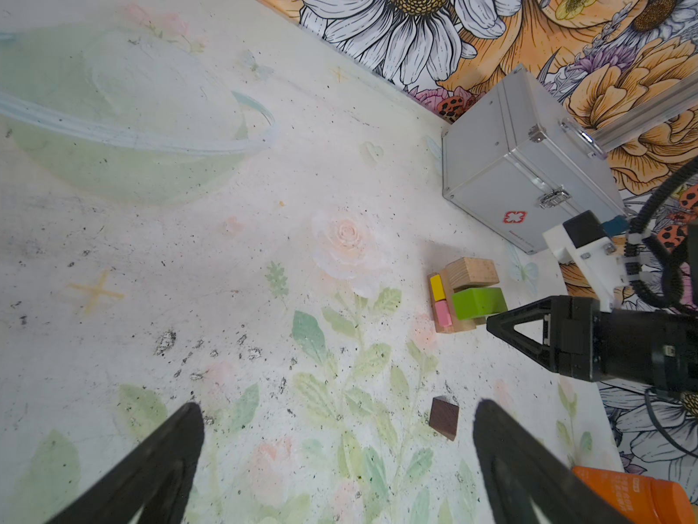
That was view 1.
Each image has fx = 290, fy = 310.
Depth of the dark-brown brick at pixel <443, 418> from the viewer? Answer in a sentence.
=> In camera coordinates, the dark-brown brick at pixel <443, 418> has a depth of 0.339 m.
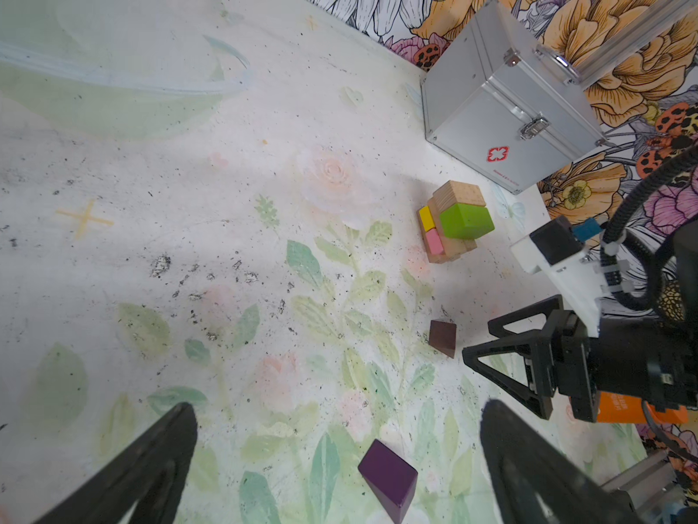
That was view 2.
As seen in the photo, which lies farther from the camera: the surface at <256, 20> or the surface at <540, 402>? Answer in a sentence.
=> Of the surface at <256, 20> and the surface at <540, 402>, the one sitting further away is the surface at <256, 20>.
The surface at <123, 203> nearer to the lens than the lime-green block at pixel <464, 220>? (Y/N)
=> Y.
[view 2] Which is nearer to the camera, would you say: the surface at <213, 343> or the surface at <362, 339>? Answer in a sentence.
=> Between the surface at <362, 339> and the surface at <213, 343>, the nearer to the camera turns out to be the surface at <213, 343>.
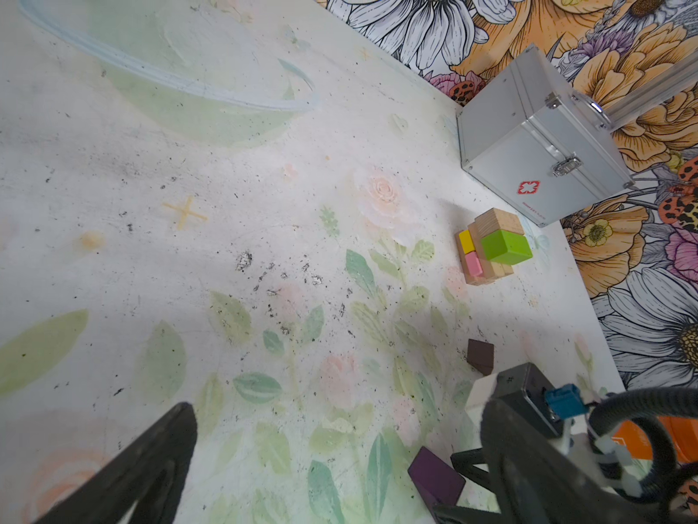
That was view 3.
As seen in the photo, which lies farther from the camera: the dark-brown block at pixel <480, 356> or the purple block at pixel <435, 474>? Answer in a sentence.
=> Between the dark-brown block at pixel <480, 356> and the purple block at pixel <435, 474>, the more distant from the lens is the dark-brown block.
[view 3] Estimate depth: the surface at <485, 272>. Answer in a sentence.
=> The camera is separated from the surface at <485, 272> by 0.394 m.
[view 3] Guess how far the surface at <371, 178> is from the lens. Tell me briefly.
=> The surface at <371, 178> is at a depth of 0.385 m.
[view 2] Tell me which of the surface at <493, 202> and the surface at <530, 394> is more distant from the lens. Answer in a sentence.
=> Between the surface at <493, 202> and the surface at <530, 394>, the more distant from the lens is the surface at <493, 202>.
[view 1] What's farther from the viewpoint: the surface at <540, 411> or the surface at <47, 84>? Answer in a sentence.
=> As for the surface at <540, 411> and the surface at <47, 84>, the farther away is the surface at <540, 411>.
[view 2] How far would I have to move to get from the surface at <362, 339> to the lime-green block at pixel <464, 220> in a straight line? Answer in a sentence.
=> Going straight from the surface at <362, 339> to the lime-green block at pixel <464, 220> covers 0.173 m.
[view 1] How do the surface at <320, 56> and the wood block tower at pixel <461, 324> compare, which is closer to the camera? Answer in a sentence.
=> Between the surface at <320, 56> and the wood block tower at pixel <461, 324>, the one closer to the camera is the wood block tower at pixel <461, 324>.
